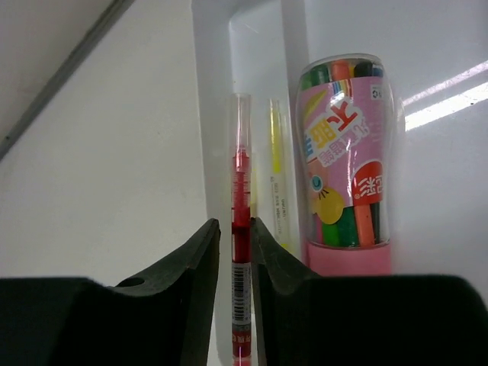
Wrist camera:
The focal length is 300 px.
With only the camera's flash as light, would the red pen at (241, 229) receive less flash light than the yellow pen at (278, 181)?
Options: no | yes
no
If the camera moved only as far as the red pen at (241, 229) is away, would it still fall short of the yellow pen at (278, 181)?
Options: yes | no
yes
